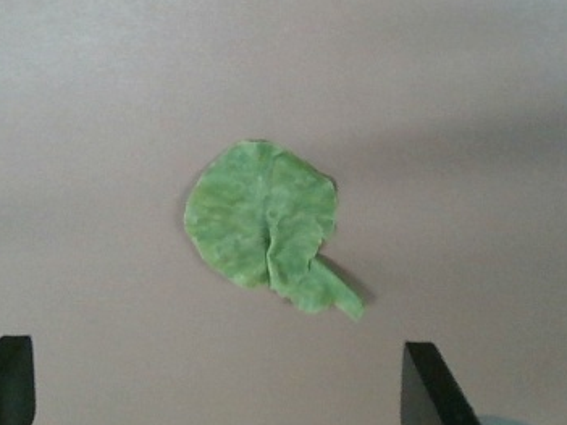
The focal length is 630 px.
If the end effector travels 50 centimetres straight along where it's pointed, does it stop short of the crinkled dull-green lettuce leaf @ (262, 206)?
No.
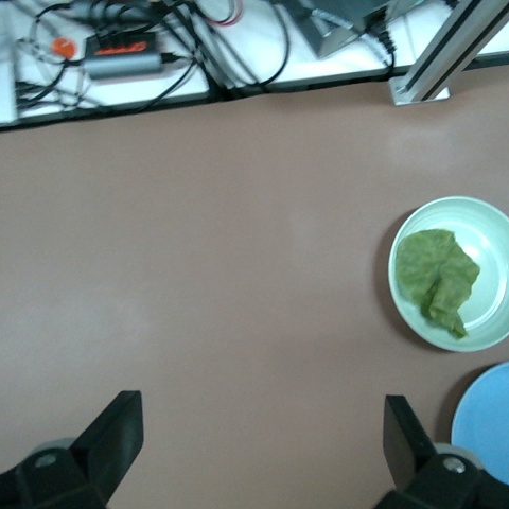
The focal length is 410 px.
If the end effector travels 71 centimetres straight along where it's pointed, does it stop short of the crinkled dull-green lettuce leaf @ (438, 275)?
No.
